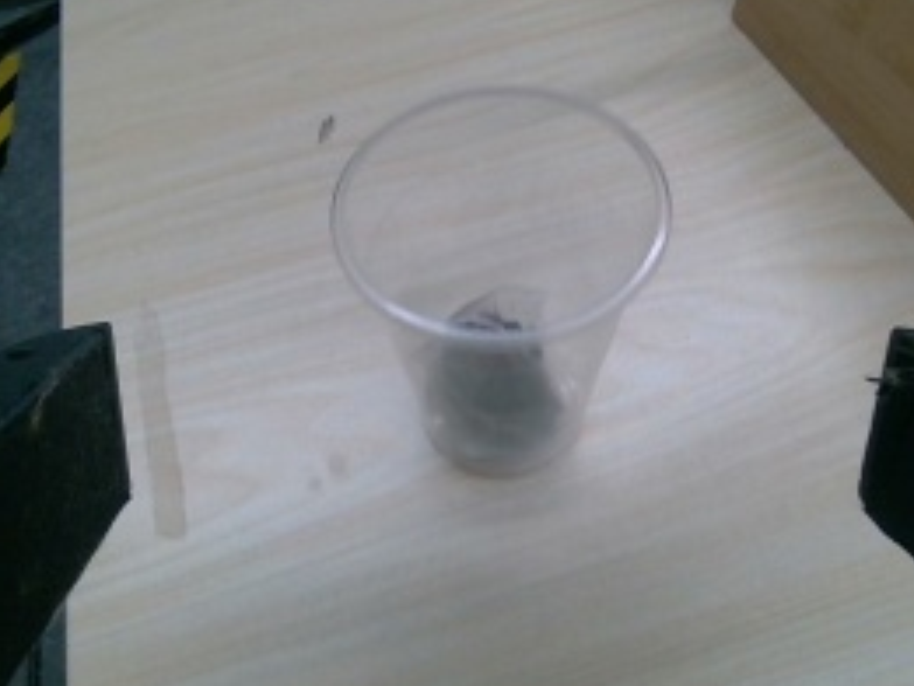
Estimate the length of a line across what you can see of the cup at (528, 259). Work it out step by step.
Real span ~ 6.2 cm
Edge pixels: (391, 330), (668, 188)
Span in pixels = sqrt((668 - 391)**2 + (330 - 188)**2) = 311 px
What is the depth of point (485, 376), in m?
0.160
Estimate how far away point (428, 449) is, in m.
0.231
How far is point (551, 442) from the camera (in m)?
0.212
